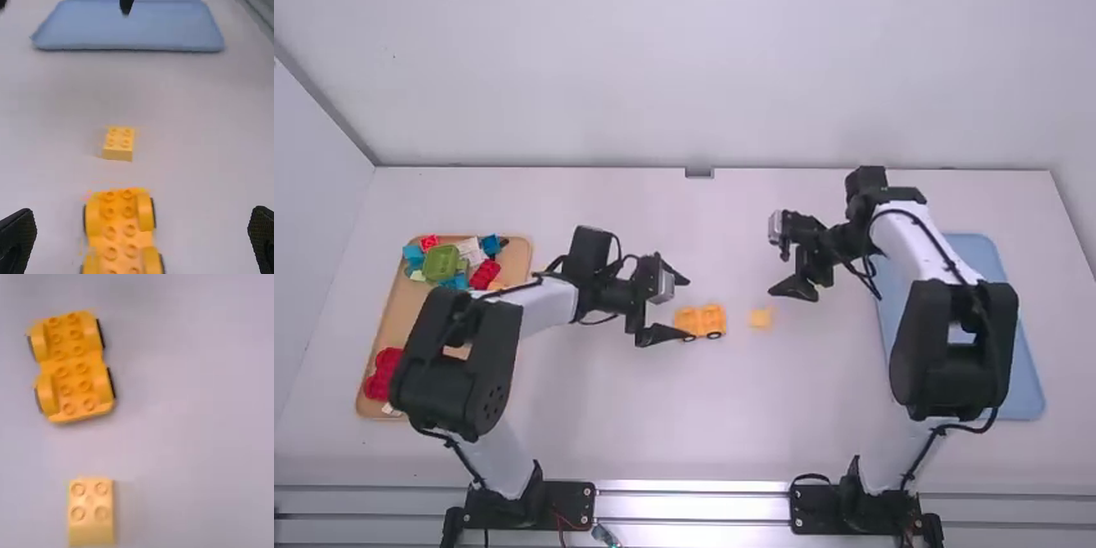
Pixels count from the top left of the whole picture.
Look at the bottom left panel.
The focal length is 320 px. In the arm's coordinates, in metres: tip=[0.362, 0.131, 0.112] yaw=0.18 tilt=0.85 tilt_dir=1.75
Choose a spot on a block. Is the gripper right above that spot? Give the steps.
Block: pixel (92, 513)
Where the gripper would land: (139, 518)
Error right in the picture ~ -0.033 m
Error up in the picture ~ 0.003 m
Picture right, in the arm's axes = (cos(yaw), sin(yaw)) = (cos(0.18), sin(0.18)) = (0.984, 0.179)
Picture up, in the arm's axes = (-sin(yaw), cos(yaw)) = (-0.179, 0.984)
Move = error right * picture right + error up * picture up = -0.033 * (0.984, 0.179) + 0.003 * (-0.179, 0.984) = (-0.033, -0.003) m
Goal = tip + move = (0.362, 0.131) + (-0.033, -0.003) = (0.329, 0.128) m
Distance to move = sqrt((-0.033)**2 + (-0.003)**2) = 0.033 m
Lined up (within 0.02 m)? 0.033 >= 0.02, so no
